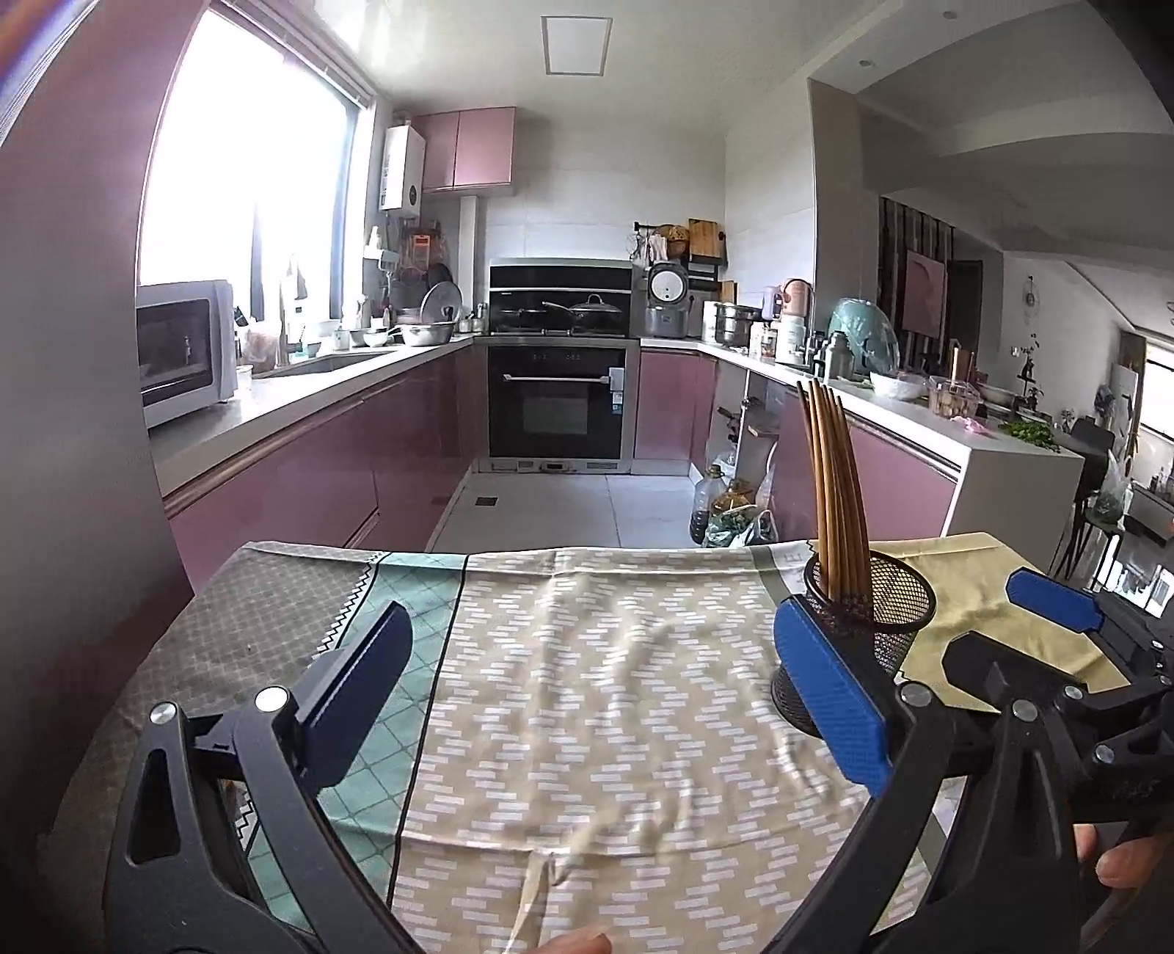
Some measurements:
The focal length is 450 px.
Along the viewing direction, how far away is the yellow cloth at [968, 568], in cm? 39 cm
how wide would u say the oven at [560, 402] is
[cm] 81 cm
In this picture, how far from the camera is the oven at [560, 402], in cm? 249 cm
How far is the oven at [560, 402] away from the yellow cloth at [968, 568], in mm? 2249 mm
